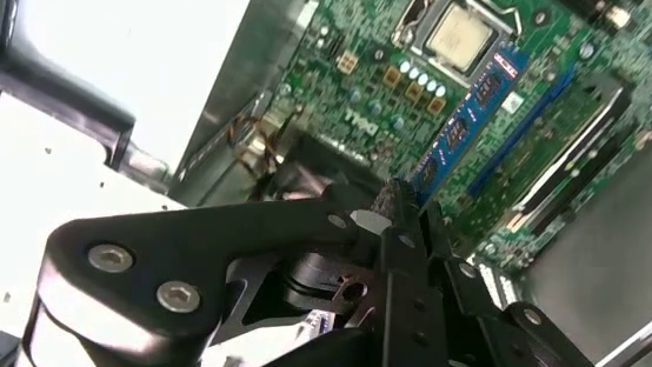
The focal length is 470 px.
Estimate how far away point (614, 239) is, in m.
0.322
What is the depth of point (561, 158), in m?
0.272
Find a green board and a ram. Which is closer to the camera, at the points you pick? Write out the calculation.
Green board: at (366, 37), depth ≈ 30.8 cm
Ram: at (471, 113), depth ≈ 15.0 cm
Depths: 15.0 < 30.8
Closer: ram
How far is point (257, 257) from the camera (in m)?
0.096
